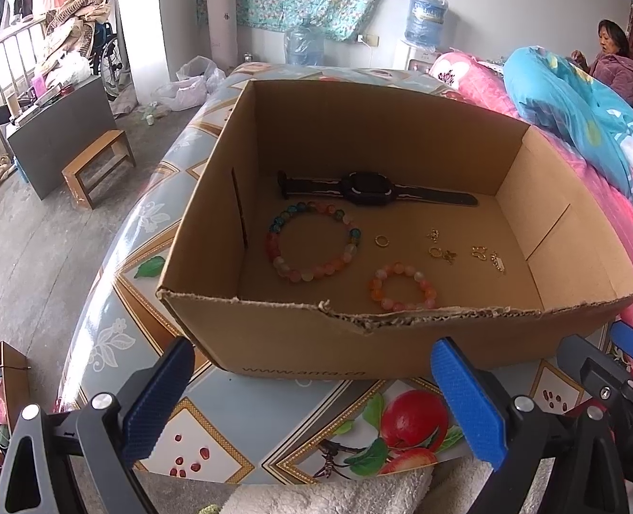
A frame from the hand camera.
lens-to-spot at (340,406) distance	6.9 in
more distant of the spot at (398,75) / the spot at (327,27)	the spot at (327,27)
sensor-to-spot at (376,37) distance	63.6 in
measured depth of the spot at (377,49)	66.5 in
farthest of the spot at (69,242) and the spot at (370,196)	the spot at (69,242)
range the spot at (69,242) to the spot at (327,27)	77.5 in
